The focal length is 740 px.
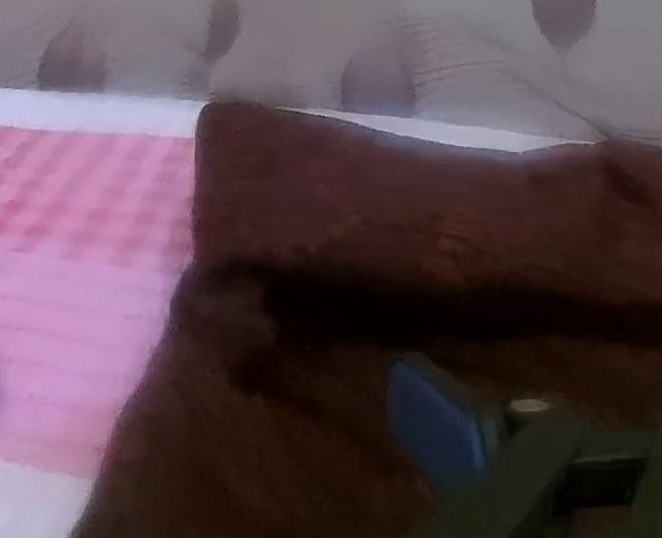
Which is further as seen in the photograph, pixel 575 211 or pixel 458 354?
pixel 575 211

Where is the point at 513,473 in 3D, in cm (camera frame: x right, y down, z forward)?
(2.3, 2.5, 8.7)

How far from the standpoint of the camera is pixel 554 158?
37.1cm

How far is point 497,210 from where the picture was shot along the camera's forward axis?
319mm

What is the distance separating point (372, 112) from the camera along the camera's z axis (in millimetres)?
554

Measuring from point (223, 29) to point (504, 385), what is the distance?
1.176 ft

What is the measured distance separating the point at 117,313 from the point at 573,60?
397 mm

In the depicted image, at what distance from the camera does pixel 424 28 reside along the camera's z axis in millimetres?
522

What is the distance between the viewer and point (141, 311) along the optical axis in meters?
0.317

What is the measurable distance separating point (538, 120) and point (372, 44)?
0.473 feet

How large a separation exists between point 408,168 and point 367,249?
7.9 centimetres

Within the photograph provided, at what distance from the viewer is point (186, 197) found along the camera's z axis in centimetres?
41.4

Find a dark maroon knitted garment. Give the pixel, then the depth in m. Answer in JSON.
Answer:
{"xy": [547, 321], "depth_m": 0.287}

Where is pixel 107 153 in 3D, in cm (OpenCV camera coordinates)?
(-14.3, -7.4, 45.6)

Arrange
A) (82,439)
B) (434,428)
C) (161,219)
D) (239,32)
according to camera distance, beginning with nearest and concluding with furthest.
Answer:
(434,428)
(82,439)
(161,219)
(239,32)

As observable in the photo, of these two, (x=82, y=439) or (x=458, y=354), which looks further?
(x=458, y=354)

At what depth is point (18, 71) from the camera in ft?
1.802

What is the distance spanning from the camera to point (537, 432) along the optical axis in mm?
97
